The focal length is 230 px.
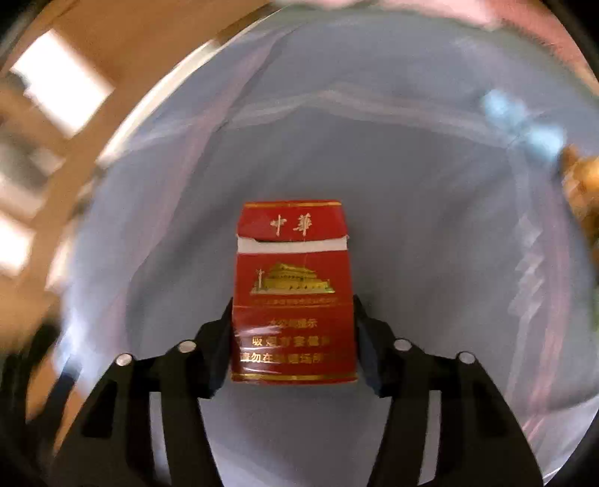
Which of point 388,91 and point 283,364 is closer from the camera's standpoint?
point 283,364

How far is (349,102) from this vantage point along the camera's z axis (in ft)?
0.616

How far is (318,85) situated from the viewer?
210 mm

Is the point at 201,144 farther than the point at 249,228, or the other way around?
the point at 201,144

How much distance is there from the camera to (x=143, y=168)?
0.271 metres

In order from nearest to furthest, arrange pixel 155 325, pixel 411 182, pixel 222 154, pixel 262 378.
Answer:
pixel 262 378 → pixel 411 182 → pixel 155 325 → pixel 222 154

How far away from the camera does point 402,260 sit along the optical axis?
13.2cm

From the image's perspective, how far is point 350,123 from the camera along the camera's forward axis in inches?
7.04

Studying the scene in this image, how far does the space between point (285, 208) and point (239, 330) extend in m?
0.067

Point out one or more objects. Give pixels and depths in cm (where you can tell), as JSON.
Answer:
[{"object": "blurred orange wrapper", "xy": [581, 187]}, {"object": "blue striped blanket", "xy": [431, 225], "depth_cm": 13.3}]

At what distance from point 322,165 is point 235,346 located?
5.54 inches

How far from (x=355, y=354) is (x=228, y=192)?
16.3 centimetres

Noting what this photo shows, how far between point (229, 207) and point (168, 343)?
0.431 feet

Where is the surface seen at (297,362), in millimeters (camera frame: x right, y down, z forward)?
(0, 53, 94)

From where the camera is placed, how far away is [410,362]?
6.7cm

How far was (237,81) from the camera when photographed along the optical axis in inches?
10.68

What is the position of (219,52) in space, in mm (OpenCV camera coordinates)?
(-178, -443, 374)

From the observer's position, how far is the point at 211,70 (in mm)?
331
